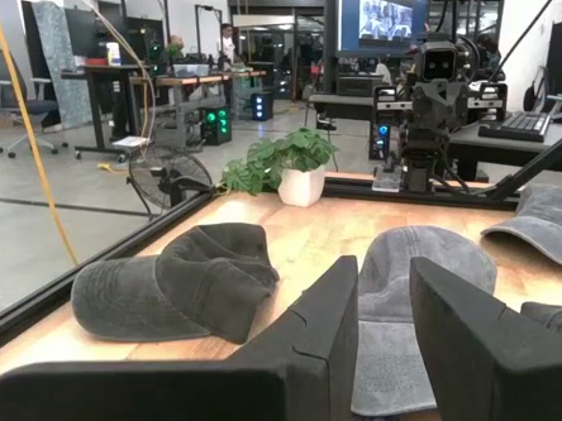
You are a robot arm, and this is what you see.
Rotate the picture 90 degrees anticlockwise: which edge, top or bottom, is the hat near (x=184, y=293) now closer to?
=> Bottom
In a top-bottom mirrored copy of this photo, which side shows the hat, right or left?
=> Left
